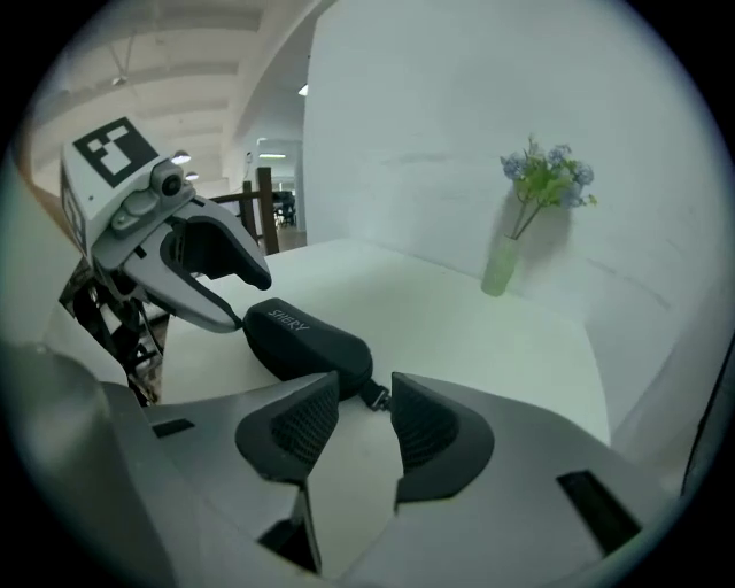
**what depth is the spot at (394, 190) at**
That's 48.2 centimeters.

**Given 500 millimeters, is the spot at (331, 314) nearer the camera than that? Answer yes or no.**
Yes.

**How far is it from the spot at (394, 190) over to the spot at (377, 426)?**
It comes to 55.8 centimeters.

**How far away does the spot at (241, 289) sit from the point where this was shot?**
Close to 33.6 centimeters.

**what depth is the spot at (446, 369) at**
I'd estimate 18.9 centimeters.

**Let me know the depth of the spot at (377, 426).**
About 13.6 centimeters.

